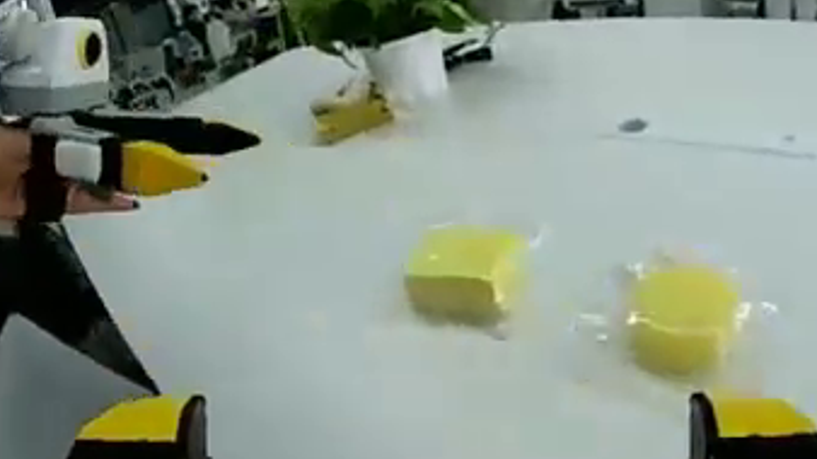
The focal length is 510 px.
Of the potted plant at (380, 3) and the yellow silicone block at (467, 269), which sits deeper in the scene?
The potted plant.
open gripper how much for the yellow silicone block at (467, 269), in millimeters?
93 millimeters.
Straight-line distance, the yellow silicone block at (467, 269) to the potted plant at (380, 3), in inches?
20.5 inches.
